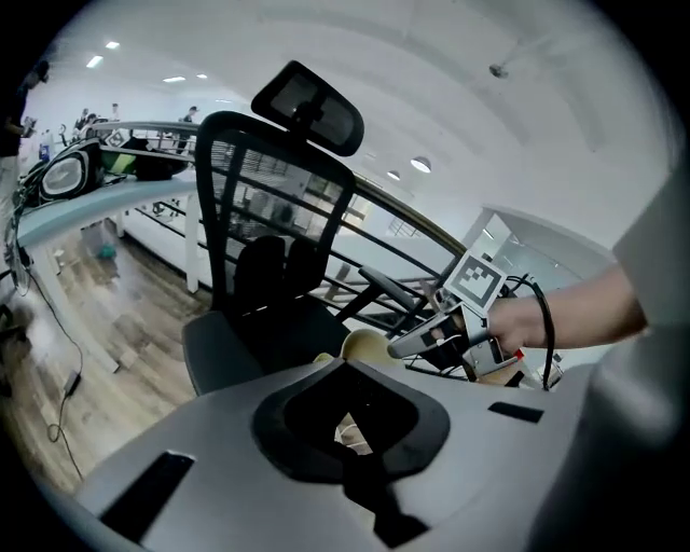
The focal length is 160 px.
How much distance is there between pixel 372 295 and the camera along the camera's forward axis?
654mm

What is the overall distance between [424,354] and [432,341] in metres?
0.030

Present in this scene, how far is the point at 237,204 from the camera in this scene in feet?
1.048

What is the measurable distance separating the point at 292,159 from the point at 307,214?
17.1 centimetres

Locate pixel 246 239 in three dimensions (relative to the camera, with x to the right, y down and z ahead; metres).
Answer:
(-0.251, -0.100, 0.377)

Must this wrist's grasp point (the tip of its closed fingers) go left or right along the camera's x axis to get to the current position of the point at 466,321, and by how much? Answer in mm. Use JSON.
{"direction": "right", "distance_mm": 142}

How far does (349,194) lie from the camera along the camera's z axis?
0.574 m

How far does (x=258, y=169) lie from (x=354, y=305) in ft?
1.938

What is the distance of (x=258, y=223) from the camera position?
382mm

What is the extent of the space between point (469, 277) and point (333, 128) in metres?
0.522

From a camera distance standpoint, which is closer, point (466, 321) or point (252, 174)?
point (466, 321)

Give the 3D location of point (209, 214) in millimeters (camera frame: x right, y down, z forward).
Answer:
(-292, -141, 282)

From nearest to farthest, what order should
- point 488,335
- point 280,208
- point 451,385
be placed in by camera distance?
point 451,385
point 488,335
point 280,208

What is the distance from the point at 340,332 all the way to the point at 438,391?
0.619 metres

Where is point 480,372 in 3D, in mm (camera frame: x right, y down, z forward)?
(176, 121, 155)

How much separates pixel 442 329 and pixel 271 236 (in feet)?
1.492

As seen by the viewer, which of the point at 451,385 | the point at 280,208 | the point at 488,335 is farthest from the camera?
the point at 280,208

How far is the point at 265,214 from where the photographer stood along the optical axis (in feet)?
1.265

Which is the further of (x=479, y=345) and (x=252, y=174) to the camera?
(x=252, y=174)

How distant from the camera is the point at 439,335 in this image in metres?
0.193

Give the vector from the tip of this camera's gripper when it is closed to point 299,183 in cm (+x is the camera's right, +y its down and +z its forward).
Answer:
(-13.3, -32.1, 30.2)

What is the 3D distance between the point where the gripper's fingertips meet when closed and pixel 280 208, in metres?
0.430

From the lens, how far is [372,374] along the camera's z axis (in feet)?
0.261

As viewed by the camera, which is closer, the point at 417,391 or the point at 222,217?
the point at 417,391

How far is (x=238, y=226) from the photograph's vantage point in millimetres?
348

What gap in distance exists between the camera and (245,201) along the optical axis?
329 millimetres

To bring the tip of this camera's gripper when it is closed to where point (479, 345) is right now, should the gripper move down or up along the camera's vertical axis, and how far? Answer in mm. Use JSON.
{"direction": "down", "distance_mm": 31}
